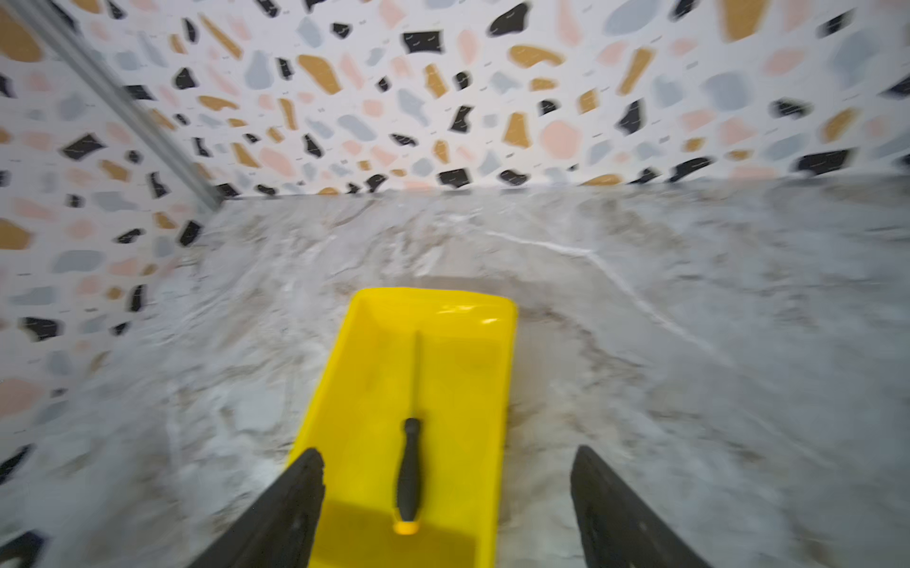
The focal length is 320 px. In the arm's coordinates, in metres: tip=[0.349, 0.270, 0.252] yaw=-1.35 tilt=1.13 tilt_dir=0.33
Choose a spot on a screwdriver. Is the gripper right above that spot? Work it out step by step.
Screwdriver: pixel (409, 472)
Where the gripper would land: (499, 507)
Offset right in the image ~ -0.085 m
Offset up in the image ~ 0.030 m
Image right, in the arm's axes = (cos(yaw), sin(yaw)) = (cos(-1.35), sin(-1.35)) = (0.219, -0.976)
Image up, in the arm's axes = (-sin(yaw), cos(yaw)) = (0.976, 0.219)
Move = offset right * image right + offset up * image up = -0.085 * (0.219, -0.976) + 0.030 * (0.976, 0.219) = (0.011, 0.090) m
New position = tip + move = (0.349, 0.270) + (0.011, 0.090) = (0.360, 0.360) m
Length of the move = sqrt(0.011**2 + 0.090**2) = 0.091 m
Lined up (within 0.02 m)? 0.091 >= 0.02, so no
